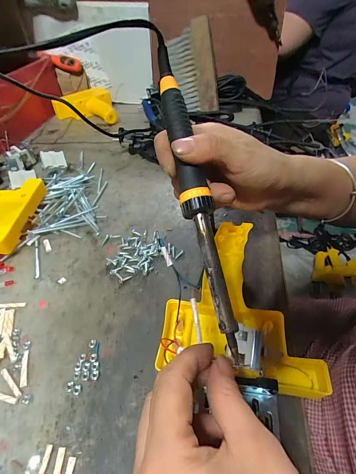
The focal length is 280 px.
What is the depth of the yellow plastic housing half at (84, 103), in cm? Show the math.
Endpoints: (52, 104), (116, 111)
True span ≈ 15.4 cm
Span in pixels = √((116 − 52)² + (111 − 104)²) = 64 px
Depth = focal length × true span / span in pixels = 280 × 15.4 / 64 = 67.4 cm
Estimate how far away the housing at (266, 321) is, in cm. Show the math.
Endpoints: (154, 366), (327, 366)
True span ≈ 16.1 cm
Span in pixels = 327 − 154 = 173 px
Depth = focal length × true span / span in pixels = 280 × 16.1 / 173 = 26.1 cm
